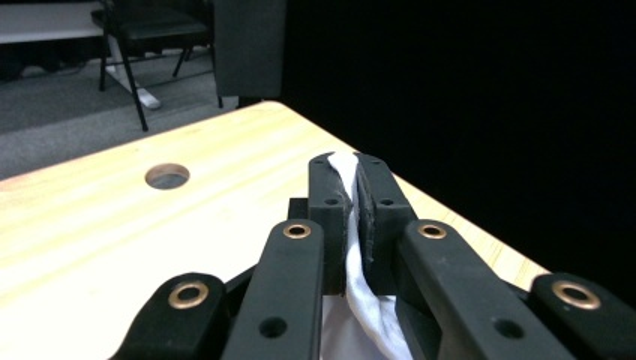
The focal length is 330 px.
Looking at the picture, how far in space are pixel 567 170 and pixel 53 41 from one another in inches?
93.01

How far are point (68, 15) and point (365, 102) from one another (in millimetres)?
1518

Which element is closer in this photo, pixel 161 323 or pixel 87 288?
pixel 161 323

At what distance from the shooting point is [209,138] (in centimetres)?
46.2

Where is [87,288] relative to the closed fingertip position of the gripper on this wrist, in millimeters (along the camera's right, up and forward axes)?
(-202, -83, 157)

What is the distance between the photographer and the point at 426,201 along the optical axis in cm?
44.2

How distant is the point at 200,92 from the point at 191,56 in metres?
0.553

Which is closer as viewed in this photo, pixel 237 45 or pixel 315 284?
pixel 315 284

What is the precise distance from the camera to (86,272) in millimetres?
280

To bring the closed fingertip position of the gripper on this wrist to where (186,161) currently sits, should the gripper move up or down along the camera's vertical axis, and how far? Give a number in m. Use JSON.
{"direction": "up", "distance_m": 0.032}

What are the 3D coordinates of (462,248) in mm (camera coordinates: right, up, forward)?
(30, -14, 68)

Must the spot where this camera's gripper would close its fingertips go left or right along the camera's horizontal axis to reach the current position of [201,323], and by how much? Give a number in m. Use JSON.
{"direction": "left", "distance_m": 0.028}

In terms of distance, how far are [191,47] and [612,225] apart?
2390 mm

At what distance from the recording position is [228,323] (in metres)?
0.061

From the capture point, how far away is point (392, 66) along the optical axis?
3.050ft

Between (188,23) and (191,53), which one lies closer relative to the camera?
(188,23)

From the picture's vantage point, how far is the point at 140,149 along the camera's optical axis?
418 millimetres

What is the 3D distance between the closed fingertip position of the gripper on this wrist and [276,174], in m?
0.320

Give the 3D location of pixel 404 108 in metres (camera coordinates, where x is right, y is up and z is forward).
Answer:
(0.249, 0.207, 0.942)

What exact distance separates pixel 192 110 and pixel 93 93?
52.1 centimetres

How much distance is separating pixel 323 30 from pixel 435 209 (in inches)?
34.74

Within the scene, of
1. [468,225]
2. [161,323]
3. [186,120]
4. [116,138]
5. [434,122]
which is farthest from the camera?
[186,120]

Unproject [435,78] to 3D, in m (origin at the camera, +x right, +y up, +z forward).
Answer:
(0.304, 0.263, 0.838)

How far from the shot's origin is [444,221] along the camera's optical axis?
1.373 ft

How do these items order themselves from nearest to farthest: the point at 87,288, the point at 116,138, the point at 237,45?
the point at 87,288 → the point at 237,45 → the point at 116,138

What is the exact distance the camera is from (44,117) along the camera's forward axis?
147.6cm

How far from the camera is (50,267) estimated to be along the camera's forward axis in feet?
0.911
